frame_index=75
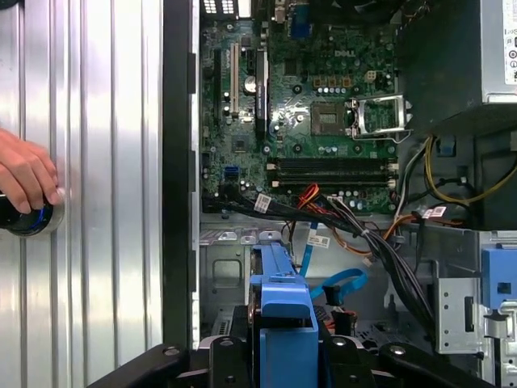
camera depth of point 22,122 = 0.413 m
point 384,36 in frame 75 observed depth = 0.405 m
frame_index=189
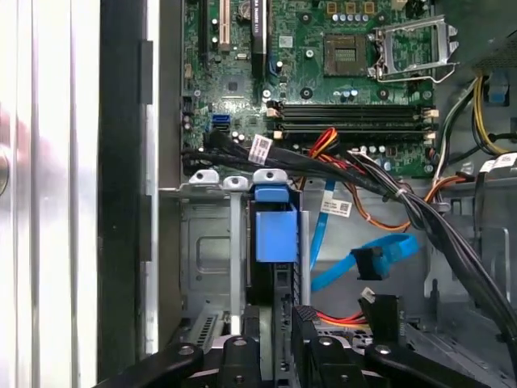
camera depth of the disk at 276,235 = 0.166 m
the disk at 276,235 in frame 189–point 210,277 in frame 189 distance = 0.171 m
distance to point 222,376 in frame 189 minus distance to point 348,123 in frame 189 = -0.210 m
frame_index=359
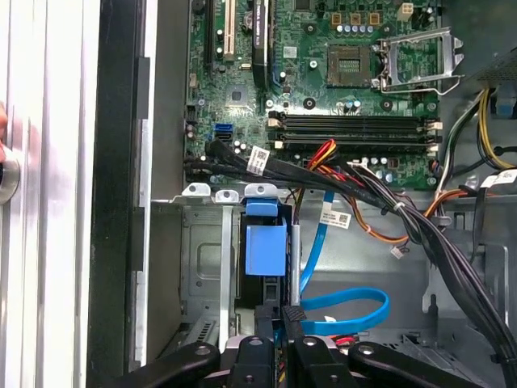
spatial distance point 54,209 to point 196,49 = 0.222 m
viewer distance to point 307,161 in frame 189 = 0.235 m
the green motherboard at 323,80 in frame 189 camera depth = 0.311 m
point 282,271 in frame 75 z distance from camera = 0.148 m
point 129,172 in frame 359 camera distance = 0.155 m
